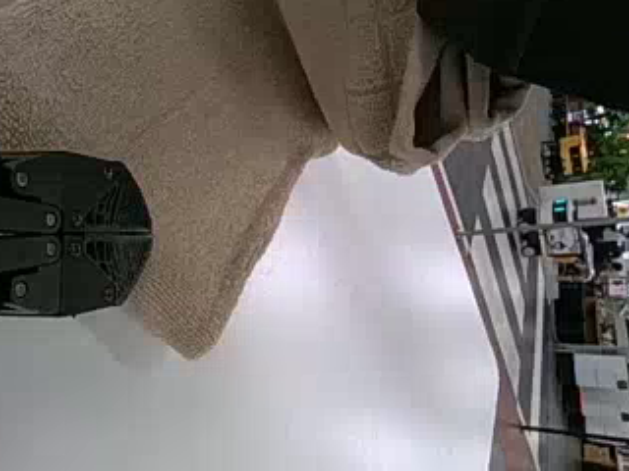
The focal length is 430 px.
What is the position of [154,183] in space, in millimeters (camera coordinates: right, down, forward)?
(-89, -29, 231)

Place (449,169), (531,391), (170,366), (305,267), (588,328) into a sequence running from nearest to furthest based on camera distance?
(170,366) → (305,267) → (449,169) → (531,391) → (588,328)

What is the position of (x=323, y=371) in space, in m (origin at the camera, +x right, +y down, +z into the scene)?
(0.007, 0.113, 0.354)

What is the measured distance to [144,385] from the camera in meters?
0.217

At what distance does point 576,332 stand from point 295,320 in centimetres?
972.2

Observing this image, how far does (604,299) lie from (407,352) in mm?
10492

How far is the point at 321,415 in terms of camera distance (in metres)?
0.344

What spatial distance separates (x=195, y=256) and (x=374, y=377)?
254 millimetres

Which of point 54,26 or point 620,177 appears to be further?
point 620,177

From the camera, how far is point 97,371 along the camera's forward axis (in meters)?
0.196

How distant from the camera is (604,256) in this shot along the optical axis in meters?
9.144

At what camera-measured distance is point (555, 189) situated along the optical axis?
7.104m

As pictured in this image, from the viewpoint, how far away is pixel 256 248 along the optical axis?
28.5 cm

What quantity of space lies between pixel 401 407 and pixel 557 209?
7.527 meters

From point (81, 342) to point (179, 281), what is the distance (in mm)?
62

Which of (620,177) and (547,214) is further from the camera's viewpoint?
(620,177)

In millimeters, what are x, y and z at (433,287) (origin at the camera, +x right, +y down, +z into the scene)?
(159, 70, 582)

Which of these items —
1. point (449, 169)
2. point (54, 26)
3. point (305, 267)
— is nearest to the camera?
point (54, 26)

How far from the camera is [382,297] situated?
45.7 cm

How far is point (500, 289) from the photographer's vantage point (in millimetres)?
4782

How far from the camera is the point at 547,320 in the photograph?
7613 millimetres

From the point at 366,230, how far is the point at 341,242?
0.054 metres
